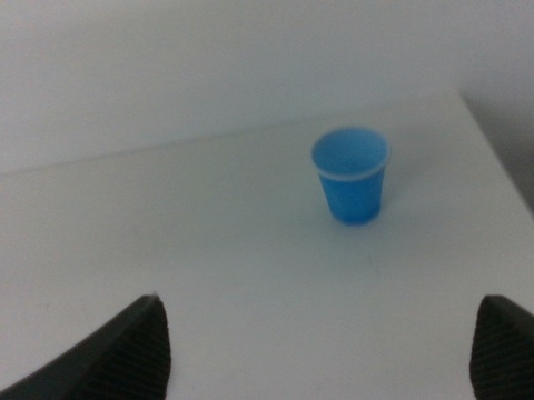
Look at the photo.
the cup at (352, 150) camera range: 19 inches
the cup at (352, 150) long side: 4 inches
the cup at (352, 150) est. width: 2 inches
